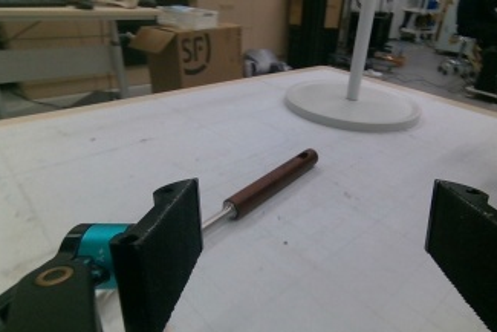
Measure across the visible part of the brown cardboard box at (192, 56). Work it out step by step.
Physical span ≈ 55.1 cm
Endpoints: (148, 59), (241, 54)
Apparent span = √((241 - 148)² + (59 - 54)²) = 93 px
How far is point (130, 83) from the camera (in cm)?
239.4
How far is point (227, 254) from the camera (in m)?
0.232
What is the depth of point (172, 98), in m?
0.498
